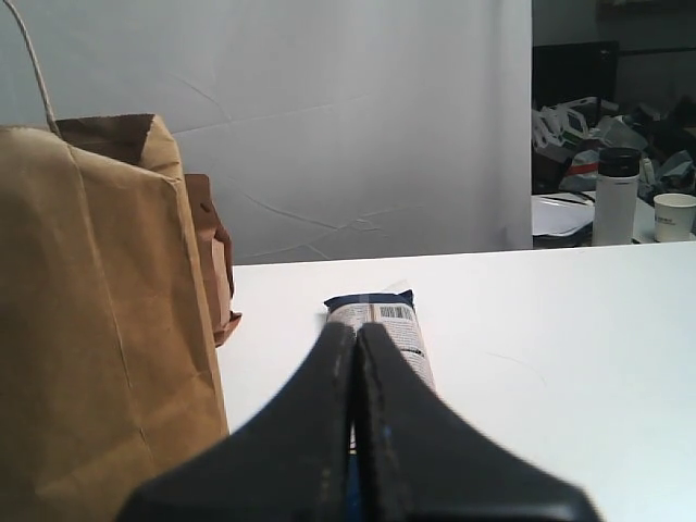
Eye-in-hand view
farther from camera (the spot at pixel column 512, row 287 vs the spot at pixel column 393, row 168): The spot at pixel column 393, row 168
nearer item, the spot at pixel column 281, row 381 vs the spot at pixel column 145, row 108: The spot at pixel column 281, row 381
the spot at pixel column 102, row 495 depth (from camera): 0.233 m
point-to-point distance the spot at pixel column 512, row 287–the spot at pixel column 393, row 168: 0.368 m
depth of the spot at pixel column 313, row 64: 0.838 m
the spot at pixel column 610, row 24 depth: 2.934 m
